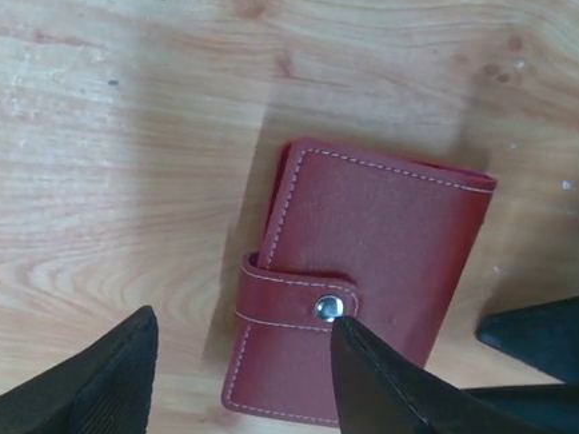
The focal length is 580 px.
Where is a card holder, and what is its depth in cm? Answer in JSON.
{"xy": [375, 217], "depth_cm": 18.9}
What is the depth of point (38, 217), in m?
0.198
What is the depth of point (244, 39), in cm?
18.2
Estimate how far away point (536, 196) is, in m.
0.215
